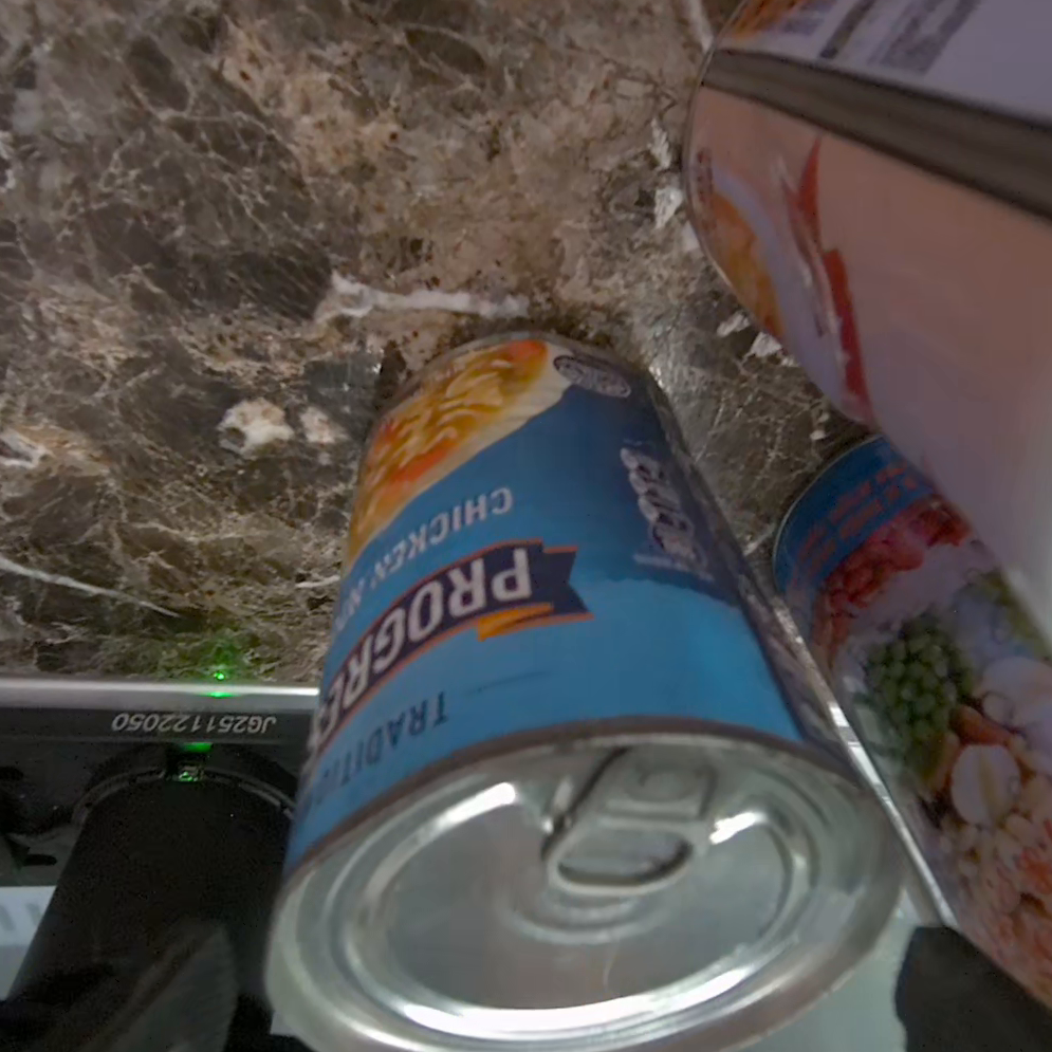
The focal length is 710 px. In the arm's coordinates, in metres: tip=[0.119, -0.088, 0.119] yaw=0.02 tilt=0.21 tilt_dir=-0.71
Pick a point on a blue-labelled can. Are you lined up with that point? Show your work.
Blue-labelled can: at (596, 867)
Going straight down, the gripper lands at: (556, 917)
Error right in the image ≈ 0.005 m
Error up in the image ≈ 0.010 m
Image right, in the arm's axes = (cos(yaw), sin(yaw)) = (cos(0.02), sin(0.02)) = (1.000, 0.020)
Image up, in the arm's axes = (-sin(yaw), cos(yaw)) = (-0.020, 1.000)
Move = error right × image right + error up × image up = 0.005 × (1.000, 0.020) + 0.010 × (-0.020, 1.000) = (0.005, 0.010) m
Target = tip + move = (0.119, -0.088) + (0.005, 0.010) = (0.124, -0.078) m
Distance to move = √(0.005² + 0.010²) = 0.011 m
Lined up (within 0.02 m)? 0.011 < 0.02, so yes
